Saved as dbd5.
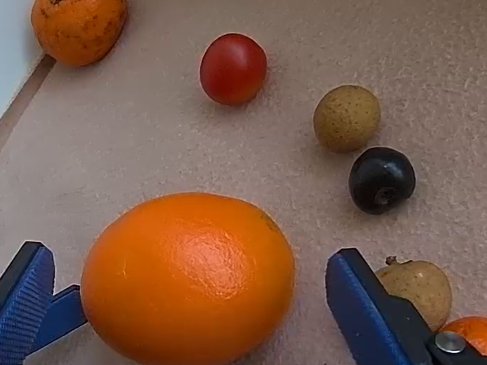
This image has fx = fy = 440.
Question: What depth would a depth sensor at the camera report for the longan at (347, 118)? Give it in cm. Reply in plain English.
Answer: 15.7 cm from the camera.

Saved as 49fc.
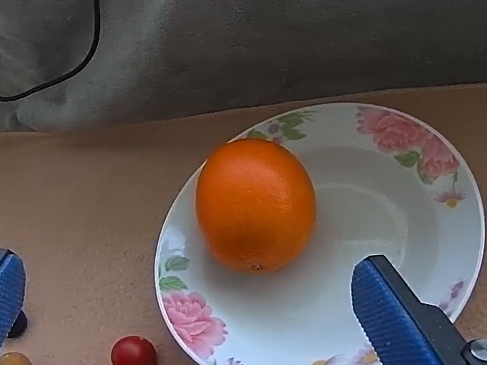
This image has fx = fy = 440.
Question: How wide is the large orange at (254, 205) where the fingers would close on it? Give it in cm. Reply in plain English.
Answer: Just about 6.4 cm.

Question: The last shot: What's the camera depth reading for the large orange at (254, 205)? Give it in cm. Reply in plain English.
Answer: About 20.7 cm from the camera.

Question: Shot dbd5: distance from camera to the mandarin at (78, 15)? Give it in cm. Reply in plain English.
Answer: About 26.9 cm.

